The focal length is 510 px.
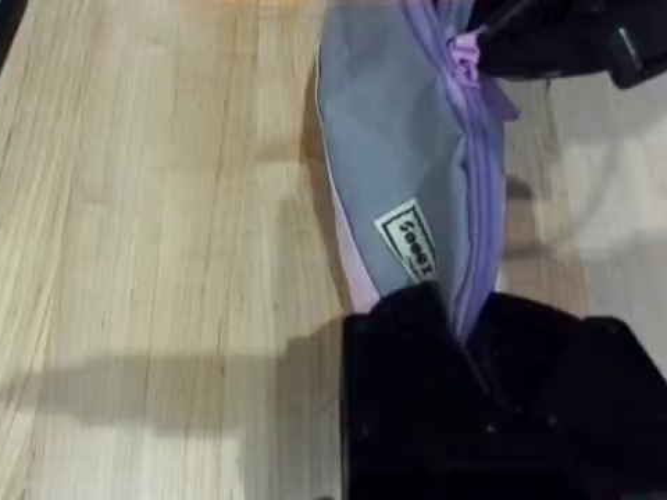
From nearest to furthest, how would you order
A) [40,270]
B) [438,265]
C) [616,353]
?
[616,353], [438,265], [40,270]

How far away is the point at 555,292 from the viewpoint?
10.89 inches

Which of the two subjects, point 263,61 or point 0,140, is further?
point 263,61

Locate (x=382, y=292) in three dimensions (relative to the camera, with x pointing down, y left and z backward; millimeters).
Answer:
(18, -21, -210)

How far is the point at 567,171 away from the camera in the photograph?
0.996ft

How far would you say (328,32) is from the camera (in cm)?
23.7

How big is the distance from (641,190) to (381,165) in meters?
0.19

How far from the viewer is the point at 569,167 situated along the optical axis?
0.999 feet

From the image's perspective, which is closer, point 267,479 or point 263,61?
point 267,479

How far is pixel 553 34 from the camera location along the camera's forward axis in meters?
0.17

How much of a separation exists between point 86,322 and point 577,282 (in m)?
0.25

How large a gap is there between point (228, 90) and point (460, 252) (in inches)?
6.76

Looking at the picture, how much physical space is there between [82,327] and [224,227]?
0.08 meters

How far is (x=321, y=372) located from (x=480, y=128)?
13.3cm

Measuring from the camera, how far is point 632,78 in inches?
6.23

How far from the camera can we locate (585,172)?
0.30 meters

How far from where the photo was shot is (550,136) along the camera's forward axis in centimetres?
31.0

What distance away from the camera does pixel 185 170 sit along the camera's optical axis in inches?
10.51

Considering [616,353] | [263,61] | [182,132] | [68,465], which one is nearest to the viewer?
[616,353]

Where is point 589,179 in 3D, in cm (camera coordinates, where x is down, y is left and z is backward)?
(-4.2, -15.4, -30.4)

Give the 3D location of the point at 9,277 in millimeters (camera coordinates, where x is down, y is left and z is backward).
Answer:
(13, 152, -236)

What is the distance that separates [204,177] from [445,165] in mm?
132
